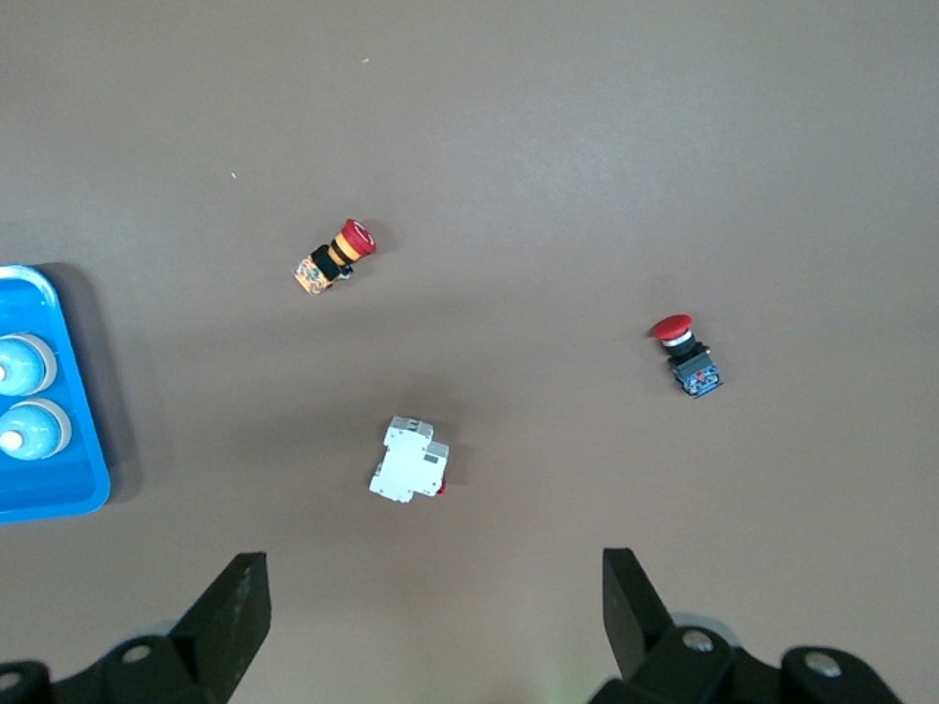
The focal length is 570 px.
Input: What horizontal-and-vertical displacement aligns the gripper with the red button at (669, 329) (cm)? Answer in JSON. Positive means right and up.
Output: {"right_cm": 20.3, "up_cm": 3.9}
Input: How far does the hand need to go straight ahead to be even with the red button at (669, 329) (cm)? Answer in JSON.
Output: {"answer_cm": 38.5}
